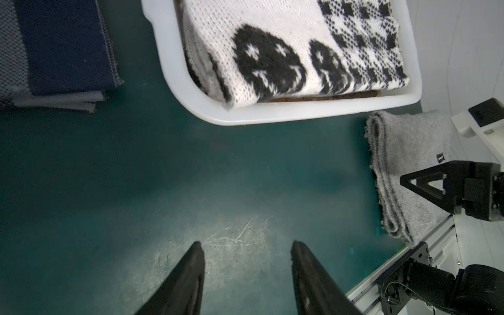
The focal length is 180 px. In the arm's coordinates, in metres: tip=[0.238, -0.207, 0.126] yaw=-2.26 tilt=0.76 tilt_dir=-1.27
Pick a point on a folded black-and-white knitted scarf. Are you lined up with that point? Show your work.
Folded black-and-white knitted scarf: pixel (286, 52)
Where the gripper would land if it went straight down: (202, 216)
Error right in the image ≈ 0.048 m
Error up in the image ≈ 0.142 m
Image right, in the arm's axes = (cos(yaw), sin(yaw)) = (cos(-2.26), sin(-2.26)) = (-0.636, -0.772)
Image up, in the arm's axes = (-sin(yaw), cos(yaw)) = (0.772, -0.636)
Move = error right · image right + error up · image up = 0.048 · (-0.636, -0.772) + 0.142 · (0.772, -0.636) = (0.079, -0.127) m
New position = tip + move = (0.238, -0.207) + (0.079, -0.127) = (0.317, -0.334) m
Distance to move = √(0.079² + (-0.127)²) = 0.150 m
Lined up (within 0.02 m)? 0.150 ≥ 0.02, so no
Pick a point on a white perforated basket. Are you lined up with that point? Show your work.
White perforated basket: pixel (273, 114)
Where the gripper would land if it went straight down: (202, 216)
Error right in the image ≈ 0.027 m
Error up in the image ≈ 0.083 m
Image right, in the arm's axes = (cos(yaw), sin(yaw)) = (cos(-2.26), sin(-2.26)) = (-0.636, -0.772)
Image up, in the arm's axes = (-sin(yaw), cos(yaw)) = (0.772, -0.636)
Move = error right · image right + error up · image up = 0.027 · (-0.636, -0.772) + 0.083 · (0.772, -0.636) = (0.047, -0.074) m
New position = tip + move = (0.238, -0.207) + (0.047, -0.074) = (0.285, -0.281) m
Distance to move = √(0.047² + (-0.074)²) = 0.088 m
Lined up (within 0.02 m)? 0.088 ≥ 0.02, so no
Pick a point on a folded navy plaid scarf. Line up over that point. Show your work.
Folded navy plaid scarf: pixel (62, 46)
Where the gripper would land if it went straight down: (202, 216)
Error right in the image ≈ -0.122 m
Error up in the image ≈ 0.139 m
Image right, in the arm's axes = (cos(yaw), sin(yaw)) = (cos(-2.26), sin(-2.26)) = (-0.636, -0.772)
Image up, in the arm's axes = (-sin(yaw), cos(yaw)) = (0.772, -0.636)
Move = error right · image right + error up · image up = -0.122 · (-0.636, -0.772) + 0.139 · (0.772, -0.636) = (0.185, 0.006) m
New position = tip + move = (0.238, -0.207) + (0.185, 0.006) = (0.423, -0.201) m
Distance to move = √(0.185² + 0.006²) = 0.185 m
Already lined up (within 0.02 m)? 0.185 ≥ 0.02, so no
